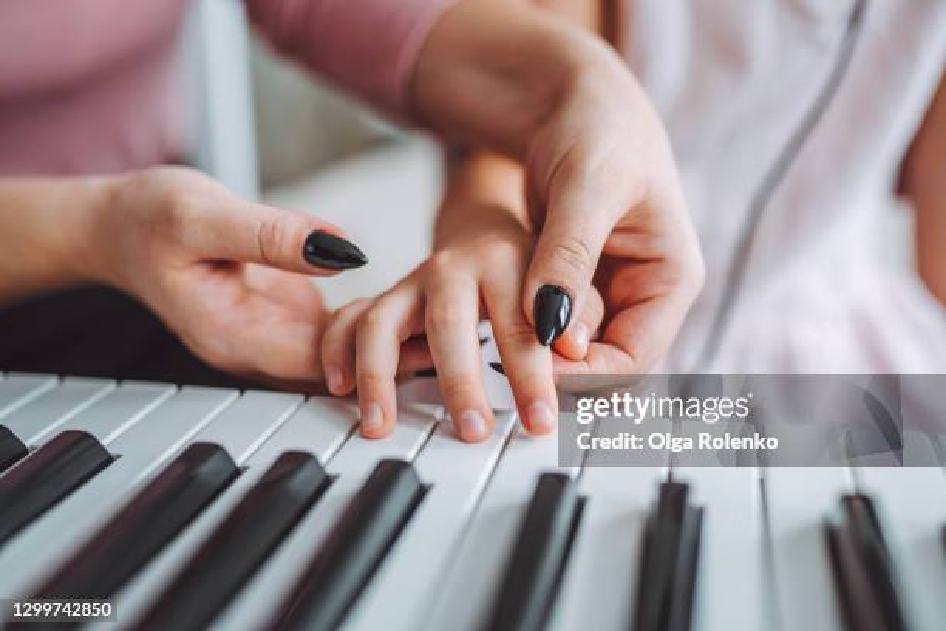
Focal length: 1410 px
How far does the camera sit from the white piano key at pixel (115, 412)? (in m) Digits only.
0.422
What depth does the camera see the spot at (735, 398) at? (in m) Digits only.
0.422
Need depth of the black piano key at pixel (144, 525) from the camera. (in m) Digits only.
0.361
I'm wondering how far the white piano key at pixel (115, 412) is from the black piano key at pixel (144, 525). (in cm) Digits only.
6.9
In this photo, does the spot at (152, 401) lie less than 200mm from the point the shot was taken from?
No.
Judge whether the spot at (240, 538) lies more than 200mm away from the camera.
Yes.
